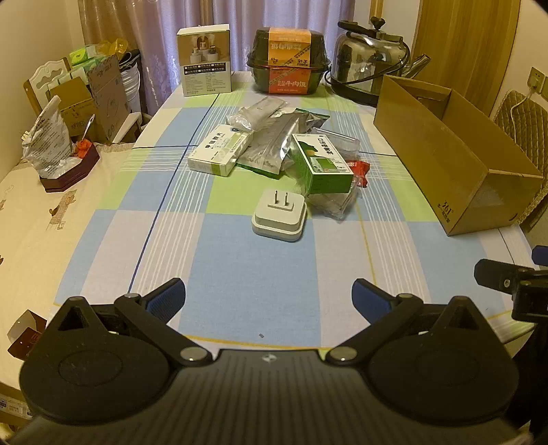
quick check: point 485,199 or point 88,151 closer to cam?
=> Point 485,199
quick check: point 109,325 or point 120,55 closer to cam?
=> Point 109,325
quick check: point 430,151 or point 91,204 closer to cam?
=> Point 430,151
